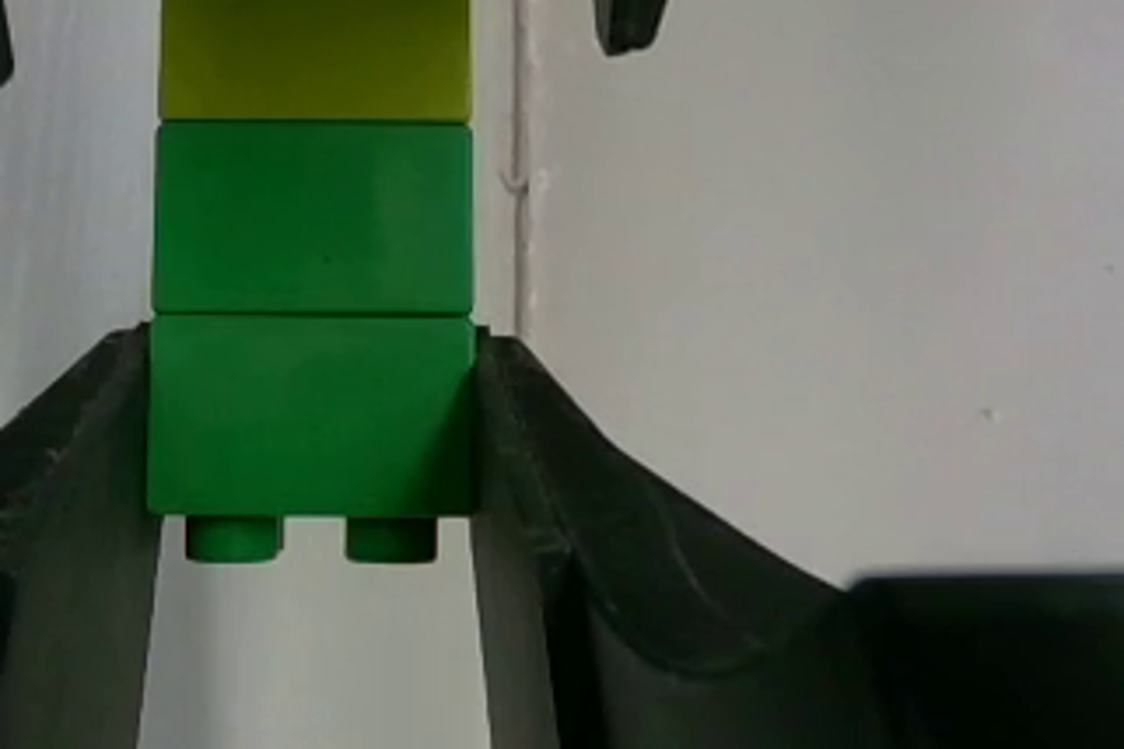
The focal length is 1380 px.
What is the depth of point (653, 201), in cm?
35.2
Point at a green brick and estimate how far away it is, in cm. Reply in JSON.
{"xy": [306, 218], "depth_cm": 13.6}
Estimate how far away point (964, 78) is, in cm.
40.8
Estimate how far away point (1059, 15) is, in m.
0.430
